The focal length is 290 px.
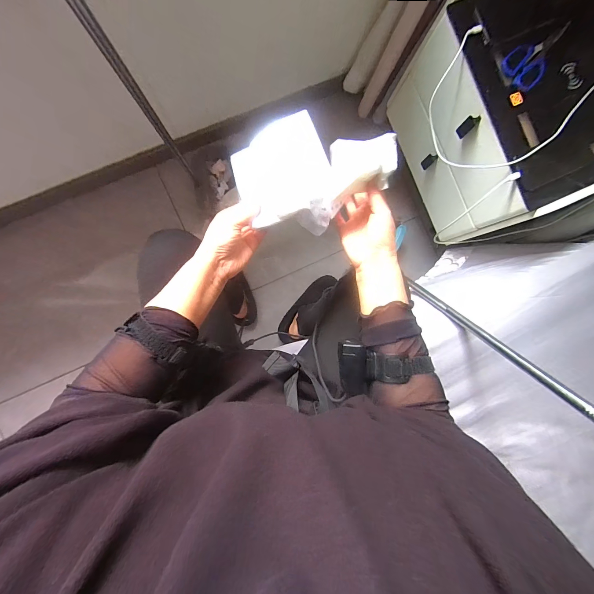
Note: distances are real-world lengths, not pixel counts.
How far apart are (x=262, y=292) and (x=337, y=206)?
1.843ft

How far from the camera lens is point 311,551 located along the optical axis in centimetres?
17.2

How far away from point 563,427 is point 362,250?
24.40 inches

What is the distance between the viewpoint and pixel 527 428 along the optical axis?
0.627 metres

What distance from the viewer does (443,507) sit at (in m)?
0.204

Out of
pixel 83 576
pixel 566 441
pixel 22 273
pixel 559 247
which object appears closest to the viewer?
pixel 83 576

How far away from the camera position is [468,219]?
0.716 metres

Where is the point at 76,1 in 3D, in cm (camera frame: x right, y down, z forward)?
(-25.1, -33.7, 33.2)

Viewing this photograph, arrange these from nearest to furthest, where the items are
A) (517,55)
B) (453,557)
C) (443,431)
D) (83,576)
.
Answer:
(83,576), (453,557), (443,431), (517,55)

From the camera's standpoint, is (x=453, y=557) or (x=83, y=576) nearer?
(x=83, y=576)

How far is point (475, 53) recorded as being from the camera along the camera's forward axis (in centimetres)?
54.7

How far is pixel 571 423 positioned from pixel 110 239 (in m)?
1.383

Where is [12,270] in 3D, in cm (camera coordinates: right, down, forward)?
(-87.8, -8.2, 89.9)

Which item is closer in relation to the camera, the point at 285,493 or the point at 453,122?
the point at 285,493

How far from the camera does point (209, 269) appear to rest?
38.6cm

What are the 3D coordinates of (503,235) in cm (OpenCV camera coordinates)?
(56.3, -16.9, 79.6)

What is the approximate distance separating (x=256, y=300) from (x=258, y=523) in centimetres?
78.1

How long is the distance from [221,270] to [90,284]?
2.983ft

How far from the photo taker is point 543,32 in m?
0.546

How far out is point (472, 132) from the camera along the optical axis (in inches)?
23.55

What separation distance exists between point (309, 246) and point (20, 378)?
1.043 m

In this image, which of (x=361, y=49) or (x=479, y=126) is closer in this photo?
(x=479, y=126)

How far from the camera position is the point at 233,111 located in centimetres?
88.6
